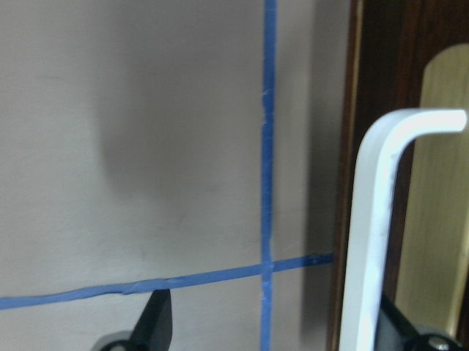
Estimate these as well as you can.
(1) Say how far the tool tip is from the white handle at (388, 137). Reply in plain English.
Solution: The white handle at (388, 137) sits 0.091 meters from the gripper's fingertips.
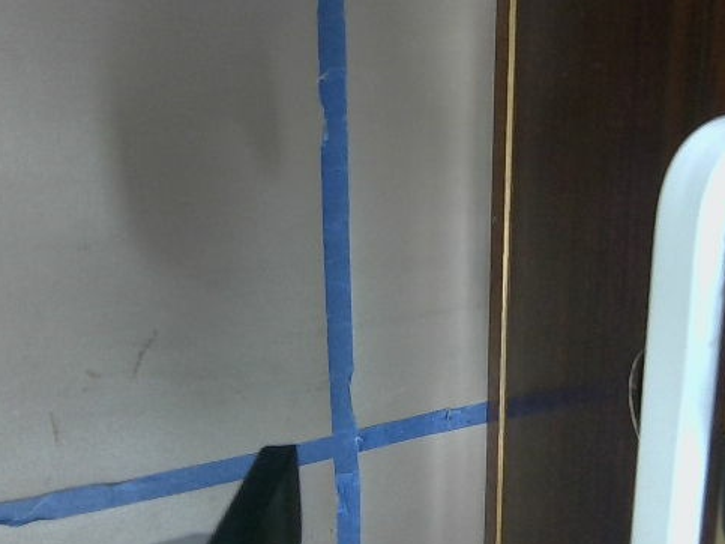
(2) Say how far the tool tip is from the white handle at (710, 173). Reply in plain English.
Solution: The white handle at (710, 173) sits 0.081 meters from the gripper's fingertips.
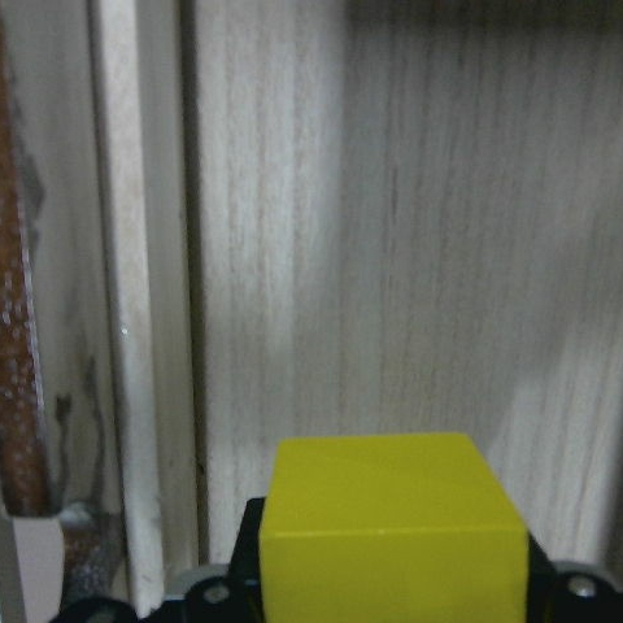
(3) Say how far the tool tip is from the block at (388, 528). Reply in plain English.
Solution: The block at (388, 528) sits 0.056 meters from the gripper's fingertips.
